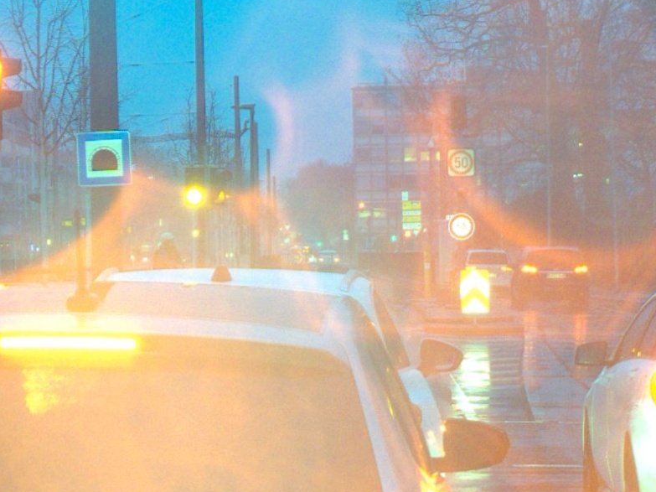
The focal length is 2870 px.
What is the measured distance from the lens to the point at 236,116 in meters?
31.9

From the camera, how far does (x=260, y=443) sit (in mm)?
5177

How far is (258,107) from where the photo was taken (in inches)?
1254

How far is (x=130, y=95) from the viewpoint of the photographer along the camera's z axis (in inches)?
1254

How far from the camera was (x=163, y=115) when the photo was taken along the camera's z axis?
31845mm

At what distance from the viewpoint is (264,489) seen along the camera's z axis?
5.19 metres

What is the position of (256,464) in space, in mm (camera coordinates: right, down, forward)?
(-128, 392, 5173)

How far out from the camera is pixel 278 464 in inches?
203

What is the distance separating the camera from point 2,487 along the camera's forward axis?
5.16 m

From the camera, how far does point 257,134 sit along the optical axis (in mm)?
31948
